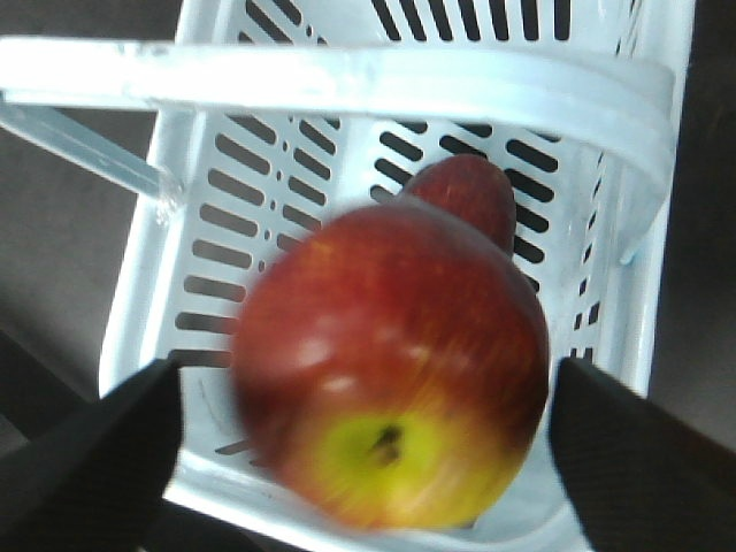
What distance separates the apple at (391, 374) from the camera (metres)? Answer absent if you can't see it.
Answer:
0.10 m
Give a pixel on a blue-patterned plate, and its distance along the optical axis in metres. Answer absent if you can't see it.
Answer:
absent
